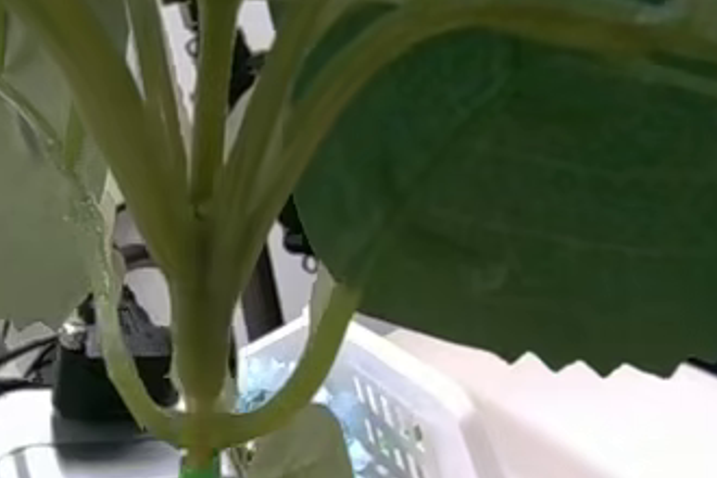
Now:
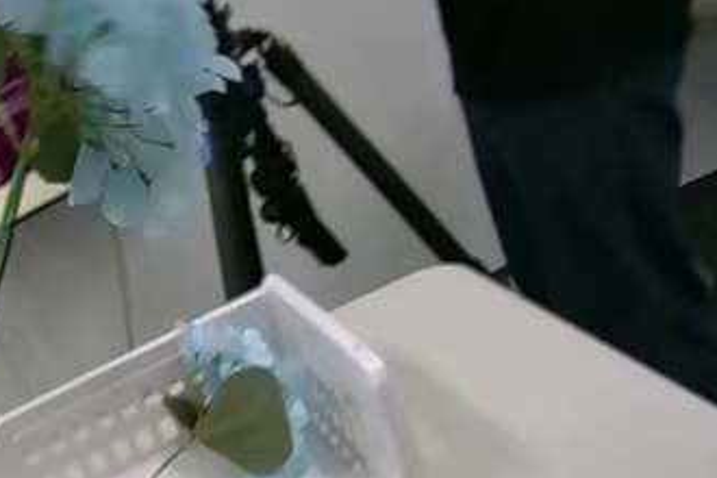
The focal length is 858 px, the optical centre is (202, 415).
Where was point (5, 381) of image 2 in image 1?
hidden
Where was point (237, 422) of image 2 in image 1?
[290, 467]
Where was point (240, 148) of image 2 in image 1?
hidden
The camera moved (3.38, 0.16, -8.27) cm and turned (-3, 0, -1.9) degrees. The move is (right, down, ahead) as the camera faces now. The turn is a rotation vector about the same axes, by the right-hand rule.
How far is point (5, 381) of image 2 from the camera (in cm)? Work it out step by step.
In image 1: hidden, so can't triangulate
Depth by eye ≈ 229.9 cm
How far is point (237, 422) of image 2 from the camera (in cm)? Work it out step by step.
In image 1: (290, 467)
Lens distortion: small
Corrected for the turn = (290, 467) rotated by (3, 0, 1.9) degrees = (289, 425)
Parallax in x = 289 - 237 = 52 px
Pixels from centre = 289 - 202 = 87 px
Depth = (focal length · move right - pixels from centre · move ahead) / parallax = (858 · 3.38 - 87 · (-8.27)) / 52 = (2900.04 - (-719.49)) / 52 = 3619.53 / 52 = 69.6 cm
